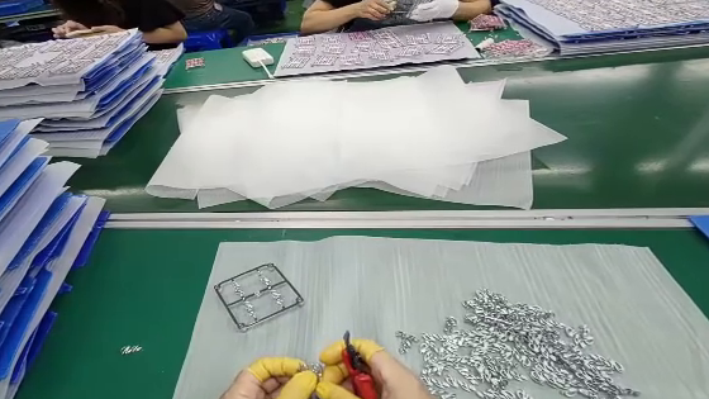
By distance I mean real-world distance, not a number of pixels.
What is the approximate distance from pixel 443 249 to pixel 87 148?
766mm

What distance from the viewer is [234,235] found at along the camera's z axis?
56.2cm

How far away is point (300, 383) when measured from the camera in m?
0.32

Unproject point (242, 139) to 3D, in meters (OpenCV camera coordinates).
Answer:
(-0.217, -0.153, 0.723)

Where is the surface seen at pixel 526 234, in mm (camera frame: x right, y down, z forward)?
(212, 57, 585)

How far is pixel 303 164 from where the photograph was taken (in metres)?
0.68

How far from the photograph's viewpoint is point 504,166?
0.69 meters

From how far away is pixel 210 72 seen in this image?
45.00 inches

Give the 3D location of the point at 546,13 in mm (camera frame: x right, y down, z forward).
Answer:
(480, -649, 1144)

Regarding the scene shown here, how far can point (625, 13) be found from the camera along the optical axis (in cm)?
111.2

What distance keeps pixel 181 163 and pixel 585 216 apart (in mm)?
624

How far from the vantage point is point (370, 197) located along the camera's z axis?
2.070 feet

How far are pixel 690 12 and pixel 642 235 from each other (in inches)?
34.73

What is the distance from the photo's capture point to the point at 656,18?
105.7 centimetres

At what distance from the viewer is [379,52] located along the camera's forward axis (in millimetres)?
1086

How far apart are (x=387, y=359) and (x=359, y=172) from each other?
1.302 ft
